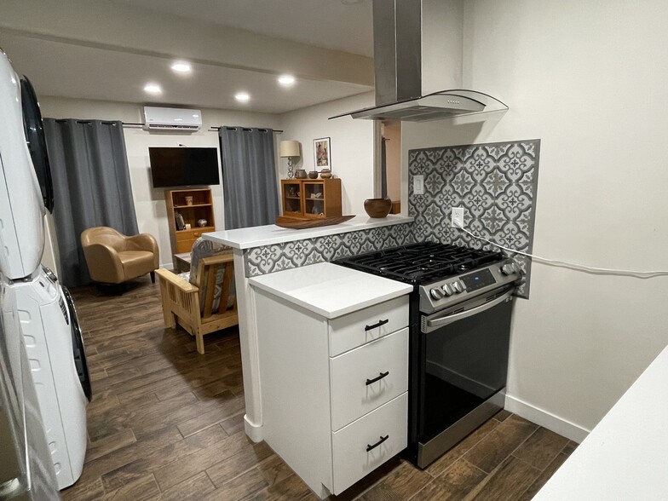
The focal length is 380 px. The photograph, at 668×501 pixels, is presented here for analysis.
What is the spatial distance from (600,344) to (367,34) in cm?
272

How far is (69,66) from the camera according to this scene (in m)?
3.35

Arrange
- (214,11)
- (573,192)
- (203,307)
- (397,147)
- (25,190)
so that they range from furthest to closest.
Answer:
(397,147), (203,307), (214,11), (573,192), (25,190)

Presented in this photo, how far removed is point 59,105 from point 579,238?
5614 mm

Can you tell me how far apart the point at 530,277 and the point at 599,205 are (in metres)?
0.48

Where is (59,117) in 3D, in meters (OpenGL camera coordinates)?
(-3.37, 1.63, -4.66)

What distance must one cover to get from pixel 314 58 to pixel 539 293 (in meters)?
2.70

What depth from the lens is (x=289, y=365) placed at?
66.2 inches

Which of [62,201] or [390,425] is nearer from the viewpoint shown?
[390,425]

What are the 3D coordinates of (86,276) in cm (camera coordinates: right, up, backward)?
(-323, -34, -496)

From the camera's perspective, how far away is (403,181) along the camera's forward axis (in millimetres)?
2566

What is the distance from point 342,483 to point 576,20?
2222 mm

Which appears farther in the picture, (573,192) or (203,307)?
(203,307)

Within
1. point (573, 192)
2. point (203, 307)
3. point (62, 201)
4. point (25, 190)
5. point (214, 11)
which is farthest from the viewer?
point (62, 201)

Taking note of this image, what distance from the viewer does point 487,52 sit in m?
2.00

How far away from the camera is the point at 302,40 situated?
3.20m

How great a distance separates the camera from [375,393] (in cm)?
160

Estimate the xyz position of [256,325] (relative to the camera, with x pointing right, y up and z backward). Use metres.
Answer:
(-0.38, -0.37, -1.87)

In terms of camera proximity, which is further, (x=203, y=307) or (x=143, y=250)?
(x=143, y=250)

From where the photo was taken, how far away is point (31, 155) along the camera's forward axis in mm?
1543

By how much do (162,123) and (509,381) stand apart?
5256 millimetres

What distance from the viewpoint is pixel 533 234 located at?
196 centimetres

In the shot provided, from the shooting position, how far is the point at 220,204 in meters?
6.22
